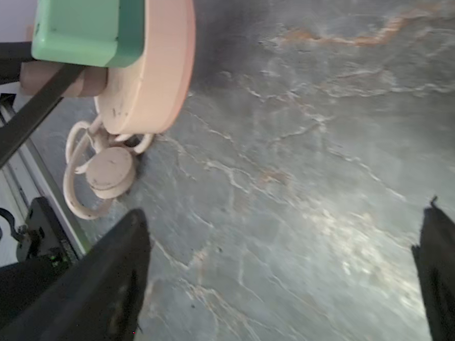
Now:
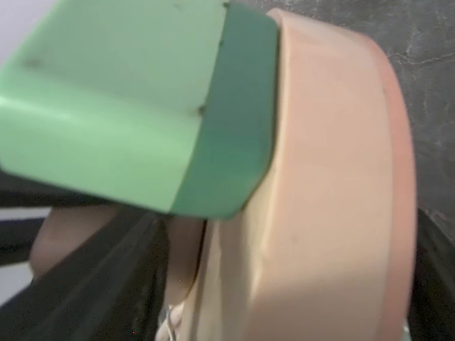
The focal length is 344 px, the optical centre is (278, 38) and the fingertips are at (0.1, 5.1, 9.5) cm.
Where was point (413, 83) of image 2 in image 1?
[240, 0]
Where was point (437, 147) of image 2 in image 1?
[248, 38]
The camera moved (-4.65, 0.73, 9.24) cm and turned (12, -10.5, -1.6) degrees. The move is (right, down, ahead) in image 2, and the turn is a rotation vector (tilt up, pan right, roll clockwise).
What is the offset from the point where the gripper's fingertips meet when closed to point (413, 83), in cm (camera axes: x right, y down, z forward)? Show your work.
Same point in image 1: (240, 0)
Lens distortion: small
With the camera's turn undone = (240, 0) rotated by (-12, 10.5, 1.6) degrees = (304, 72)
Disparity in x = 304 − 413 = -109 px
Pixels from centre = 304 − 278 = 26 px
Depth = (focal length × move right − pixels from centre × move ahead) ÷ disparity = (344 × (-4.65) − 26 × 9.24) ÷ (-109) = (-1599.6 − 240.24) ÷ (-109) = -1839.84 ÷ (-109) = 16.9 cm
Right of the camera = (x − centre x) × depth ÷ focal length = (413 − 278) × 16.9 ÷ 344 = 6.6 cm
Down from the camera = (y − centre y) × depth ÷ focal length = (83 − 38) × 16.9 ÷ 344 = 2.2 cm
Offset = (right, down, depth) − fingertips = (6.6, 2.2, 16.9) − (0.1, 5.1, 9.5) = (6.5, -2.9, 7.4) cm
Would the fingertips close on that exact spot? no
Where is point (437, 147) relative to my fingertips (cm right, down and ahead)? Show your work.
Same point in image 1: (248, 38)
Lens distortion: small
With the camera's turn undone = (248, 38) rotated by (-12, 10.5, 1.6) degrees = (310, 111)
Disparity in x = 310 − 437 = -127 px
Pixels from centre = 310 − 278 = 32 px
Depth = (focal length × move right − pixels from centre × move ahead) ÷ disparity = (344 × (-4.65) − 32 × 9.24) ÷ (-127) = (-1599.6 − 295.68) ÷ (-127) = -1895.28 ÷ (-127) = 14.9 cm
Right of the camera ≈ 7.0 cm
Down from the camera ≈ 4.5 cm
Offset = (right, down, depth) − fingertips = (7.0, 4.5, 14.9) − (0.1, 5.1, 9.5) = (6.9, -0.6, 5.4) cm
Would the fingertips close on that exact spot? no
